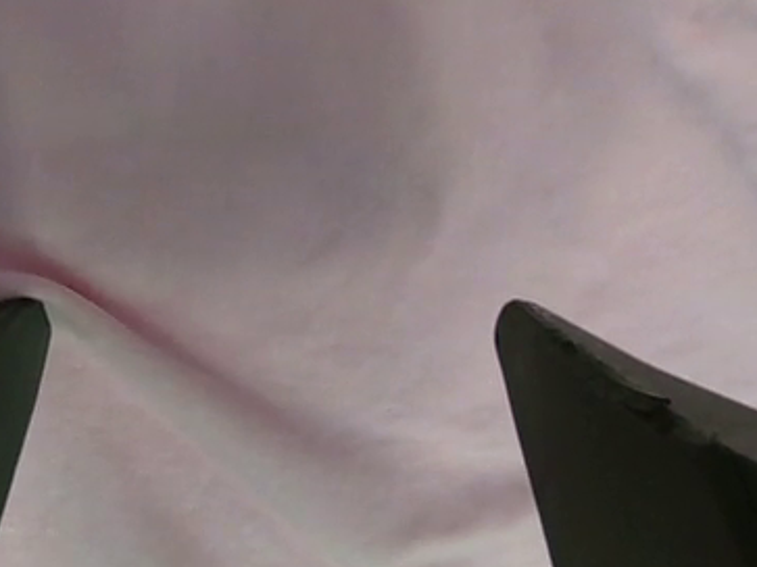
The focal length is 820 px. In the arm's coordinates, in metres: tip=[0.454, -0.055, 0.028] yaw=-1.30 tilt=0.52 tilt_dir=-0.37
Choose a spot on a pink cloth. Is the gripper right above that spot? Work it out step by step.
Pink cloth: at (270, 38)
Spot straight below the gripper: (242, 279)
Offset right in the image ≈ 0.005 m
Offset up in the image ≈ 0.048 m
Image right, in the arm's axes = (cos(yaw), sin(yaw)) = (cos(-1.30), sin(-1.30)) = (0.267, -0.964)
Image up, in the arm's axes = (-sin(yaw), cos(yaw)) = (0.964, 0.267)
Move = offset right × image right + offset up × image up = 0.005 × (0.267, -0.964) + 0.048 × (0.964, 0.267) = (0.048, 0.008) m
New position = tip + move = (0.454, -0.055) + (0.048, 0.008) = (0.502, -0.047) m
Distance to move = √(0.048² + 0.008²) = 0.049 m
Lined up (within 0.02 m)? 0.049 ≥ 0.02, so no
